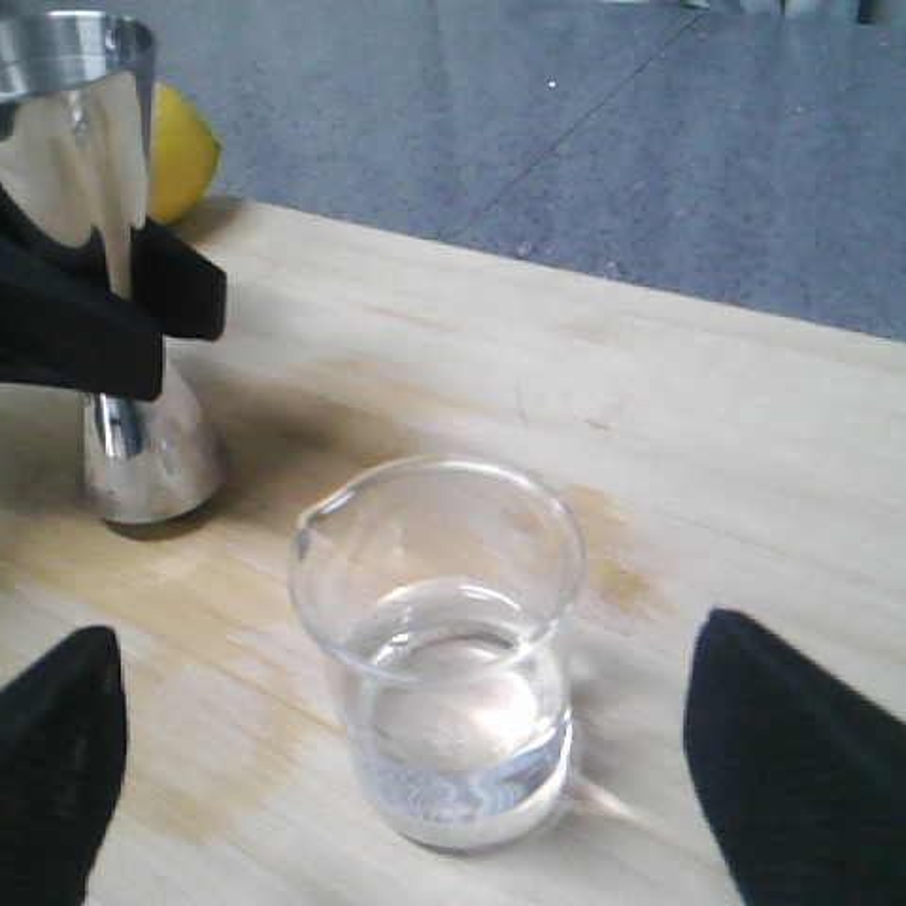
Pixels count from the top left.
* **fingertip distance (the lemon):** 29.1 cm
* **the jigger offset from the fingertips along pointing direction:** 8.5 cm
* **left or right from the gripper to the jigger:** left
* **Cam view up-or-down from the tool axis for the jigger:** up
